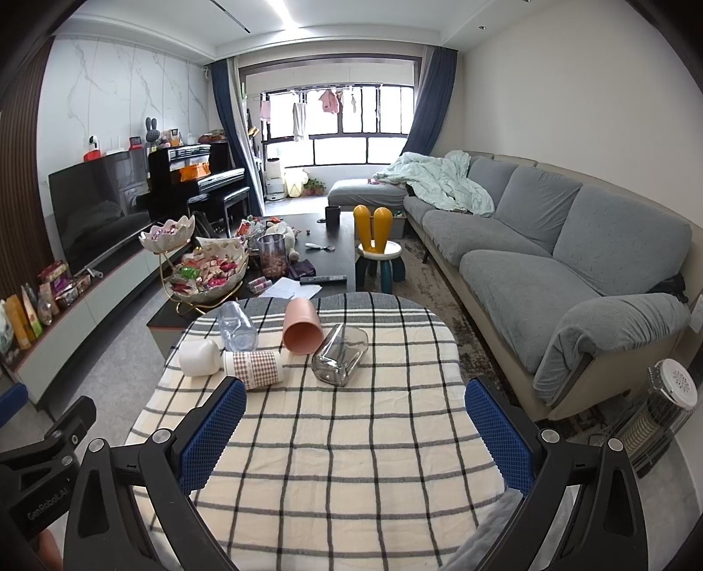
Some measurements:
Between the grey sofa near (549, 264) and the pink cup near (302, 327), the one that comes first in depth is the pink cup.
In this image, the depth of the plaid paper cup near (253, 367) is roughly 384 mm.
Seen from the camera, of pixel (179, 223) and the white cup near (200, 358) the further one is pixel (179, 223).
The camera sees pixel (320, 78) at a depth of 3014 mm.
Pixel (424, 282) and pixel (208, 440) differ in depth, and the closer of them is pixel (208, 440).
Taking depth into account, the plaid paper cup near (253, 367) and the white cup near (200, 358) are 111 mm apart.
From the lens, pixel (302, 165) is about 4326 mm away.
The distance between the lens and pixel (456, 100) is 2504 mm.
